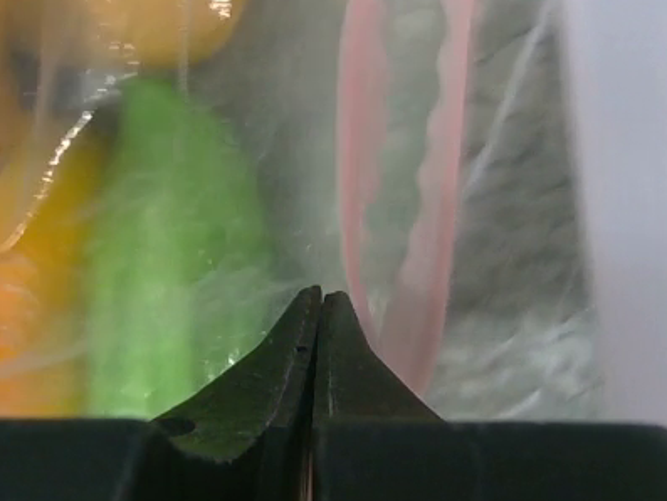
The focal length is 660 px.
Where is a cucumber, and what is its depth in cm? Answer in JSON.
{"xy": [182, 251], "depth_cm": 17.1}
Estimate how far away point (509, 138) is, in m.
0.164
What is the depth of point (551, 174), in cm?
16.4
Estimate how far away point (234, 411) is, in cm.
8.2
